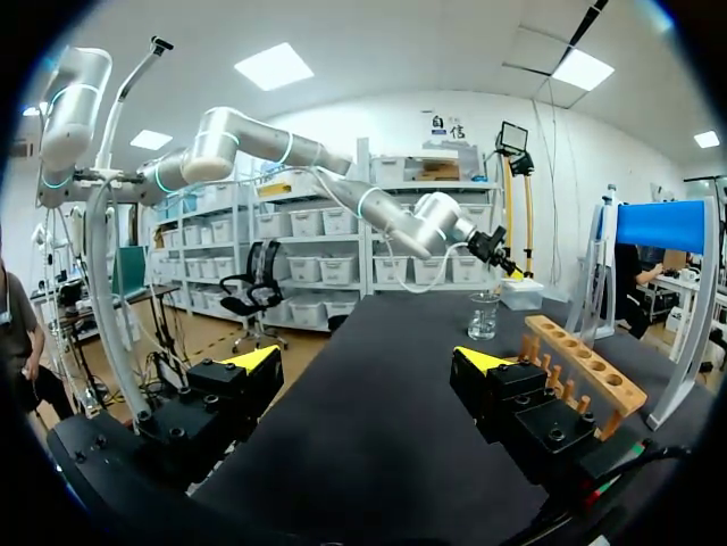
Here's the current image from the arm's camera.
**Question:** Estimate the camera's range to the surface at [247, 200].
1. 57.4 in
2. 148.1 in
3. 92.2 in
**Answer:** 3

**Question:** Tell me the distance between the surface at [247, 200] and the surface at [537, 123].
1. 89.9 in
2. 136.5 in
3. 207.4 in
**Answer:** 2

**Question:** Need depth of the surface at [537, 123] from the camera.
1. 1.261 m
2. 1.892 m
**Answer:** 2

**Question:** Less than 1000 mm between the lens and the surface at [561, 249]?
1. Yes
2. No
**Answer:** 2

